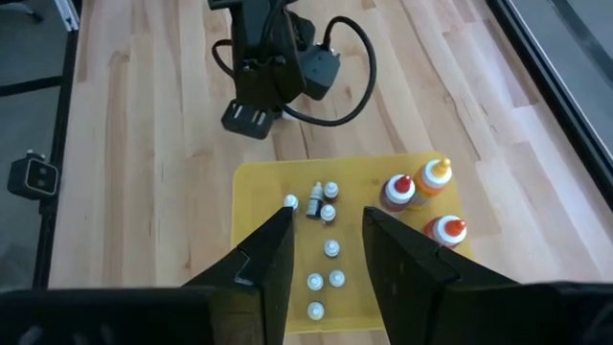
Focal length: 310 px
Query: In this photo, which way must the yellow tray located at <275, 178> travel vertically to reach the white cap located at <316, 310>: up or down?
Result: down
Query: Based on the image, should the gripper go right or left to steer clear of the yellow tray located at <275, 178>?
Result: right
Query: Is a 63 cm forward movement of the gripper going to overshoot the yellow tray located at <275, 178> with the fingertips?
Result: yes
